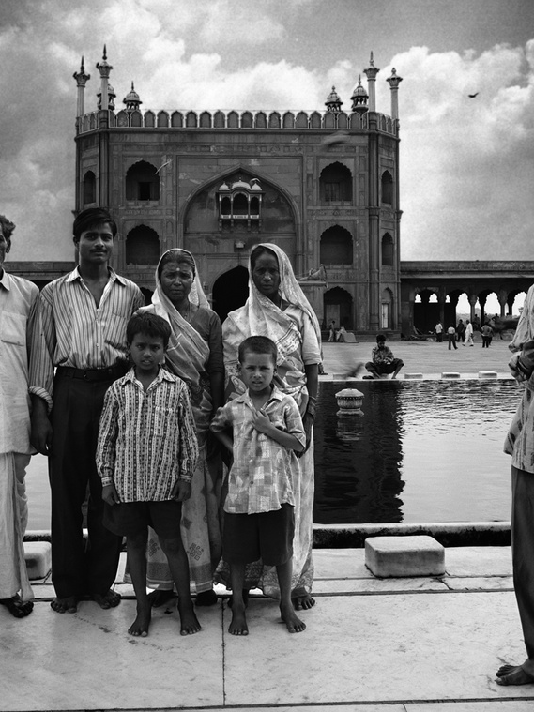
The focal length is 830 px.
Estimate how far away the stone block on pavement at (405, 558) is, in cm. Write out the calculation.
Edge pixels: (364, 557), (445, 555)
True size ≈ 33.1 cm
Size in pixels = √((445 − 364)² + (557 − 555)²) = 81 px
Distance = focal length × true size ÷ size in pixels = 830 × 33.1 ÷ 81 = 339.2 cm
